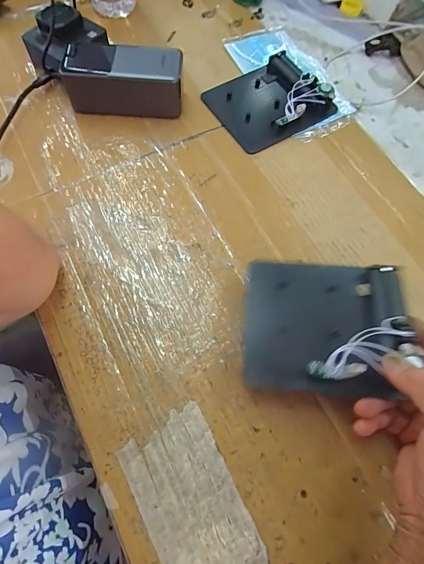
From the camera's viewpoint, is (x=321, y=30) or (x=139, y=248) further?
(x=321, y=30)

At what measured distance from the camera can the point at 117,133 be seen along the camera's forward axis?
1.255 feet

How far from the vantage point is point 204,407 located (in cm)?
27.2

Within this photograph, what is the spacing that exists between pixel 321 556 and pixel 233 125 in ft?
1.384

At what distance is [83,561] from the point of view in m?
0.257

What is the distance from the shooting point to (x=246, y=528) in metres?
0.240

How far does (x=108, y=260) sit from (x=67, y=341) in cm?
8.5

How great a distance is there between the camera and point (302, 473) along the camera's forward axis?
0.258 m

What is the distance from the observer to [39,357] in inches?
17.35

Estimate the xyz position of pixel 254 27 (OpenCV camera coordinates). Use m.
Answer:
(0.059, -0.360, 0.473)

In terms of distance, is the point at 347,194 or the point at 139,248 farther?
the point at 347,194

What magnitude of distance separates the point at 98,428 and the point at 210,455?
0.306 ft

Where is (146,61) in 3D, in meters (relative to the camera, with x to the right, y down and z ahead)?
(-0.072, -0.240, 0.356)

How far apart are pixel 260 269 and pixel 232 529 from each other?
204 millimetres

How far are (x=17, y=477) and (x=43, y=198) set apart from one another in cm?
26.0

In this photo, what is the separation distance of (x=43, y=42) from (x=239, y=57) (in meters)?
0.244

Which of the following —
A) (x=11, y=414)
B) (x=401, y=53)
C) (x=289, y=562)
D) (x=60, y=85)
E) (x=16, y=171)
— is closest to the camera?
(x=289, y=562)

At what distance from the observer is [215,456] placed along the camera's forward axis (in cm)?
25.8

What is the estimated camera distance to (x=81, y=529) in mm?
267

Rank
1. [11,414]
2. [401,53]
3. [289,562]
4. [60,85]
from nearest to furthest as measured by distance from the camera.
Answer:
[289,562]
[11,414]
[60,85]
[401,53]

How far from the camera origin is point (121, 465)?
0.250 meters

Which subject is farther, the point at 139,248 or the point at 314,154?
the point at 314,154

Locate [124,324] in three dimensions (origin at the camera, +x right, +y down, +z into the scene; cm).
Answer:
(-8.1, 3.9, 29.5)
